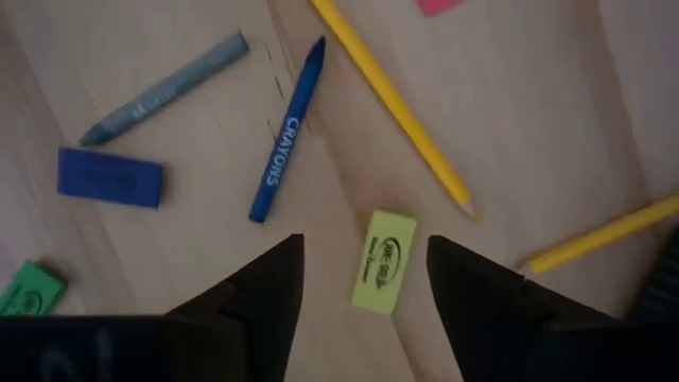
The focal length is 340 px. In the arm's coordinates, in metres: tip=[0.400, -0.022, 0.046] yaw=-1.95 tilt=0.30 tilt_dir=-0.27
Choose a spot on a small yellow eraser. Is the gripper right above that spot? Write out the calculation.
Small yellow eraser: at (393, 227)
Where the gripper would land: (367, 230)
Offset right in the picture ≈ 0.012 m
Offset up in the picture ≈ 0.002 m
Picture right, in the arm's axes = (cos(yaw), sin(yaw)) = (cos(-1.95), sin(-1.95)) = (-0.370, -0.929)
Picture up, in the arm's axes = (-sin(yaw), cos(yaw)) = (0.929, -0.370)
Move = offset right * picture right + offset up * picture up = 0.012 * (-0.370, -0.929) + 0.002 * (0.929, -0.370) = (-0.003, -0.012) m
New position = tip + move = (0.400, -0.022) + (-0.003, -0.012) = (0.397, -0.034) m
Distance to move = sqrt((-0.003)^2 + (-0.012)^2) = 0.012 m
Lined up (within 0.02 m)? 0.012 < 0.02, so yes
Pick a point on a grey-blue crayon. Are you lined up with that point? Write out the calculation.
Grey-blue crayon: at (231, 48)
Where the gripper would land: (367, 230)
Offset right in the picture ≈ -0.060 m
Offset up in the picture ≈ 0.081 m
Picture right, in the arm's axes = (cos(yaw), sin(yaw)) = (cos(-1.95), sin(-1.95)) = (-0.370, -0.929)
Picture up, in the arm's axes = (-sin(yaw), cos(yaw)) = (0.929, -0.370)
Move = offset right * picture right + offset up * picture up = -0.060 * (-0.370, -0.929) + 0.081 * (0.929, -0.370) = (0.097, 0.026) m
New position = tip + move = (0.400, -0.022) + (0.097, 0.026) = (0.497, 0.004) m
Distance to move = sqrt(0.097^2 + 0.026^2) = 0.100 m
Lined up (within 0.02 m)? 0.100 >= 0.02, so no
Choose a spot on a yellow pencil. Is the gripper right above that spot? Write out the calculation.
Yellow pencil: at (404, 116)
Where the gripper would land: (367, 230)
Offset right in the picture ≈ 0.017 m
Offset up in the picture ≈ 0.052 m
Picture right, in the arm's axes = (cos(yaw), sin(yaw)) = (cos(-1.95), sin(-1.95)) = (-0.370, -0.929)
Picture up, in the arm's axes = (-sin(yaw), cos(yaw)) = (0.929, -0.370)
Move = offset right * picture right + offset up * picture up = 0.017 * (-0.370, -0.929) + 0.052 * (0.929, -0.370) = (0.042, -0.035) m
New position = tip + move = (0.400, -0.022) + (0.042, -0.035) = (0.442, -0.057) m
Distance to move = sqrt(0.042^2 + (-0.035)^2) = 0.055 m
Lined up (within 0.02 m)? 0.055 >= 0.02, so no
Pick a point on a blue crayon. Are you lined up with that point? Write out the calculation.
Blue crayon: at (281, 152)
Where the gripper would land: (367, 230)
Offset right in the picture ≈ -0.038 m
Offset up in the picture ≈ 0.036 m
Picture right, in the arm's axes = (cos(yaw), sin(yaw)) = (cos(-1.95), sin(-1.95)) = (-0.370, -0.929)
Picture up, in the arm's axes = (-sin(yaw), cos(yaw)) = (0.929, -0.370)
Move = offset right * picture right + offset up * picture up = -0.038 * (-0.370, -0.929) + 0.036 * (0.929, -0.370) = (0.048, 0.022) m
New position = tip + move = (0.400, -0.022) + (0.048, 0.022) = (0.448, 0.000) m
Distance to move = sqrt(0.048^2 + 0.022^2) = 0.053 m
Lined up (within 0.02 m)? 0.053 >= 0.02, so no
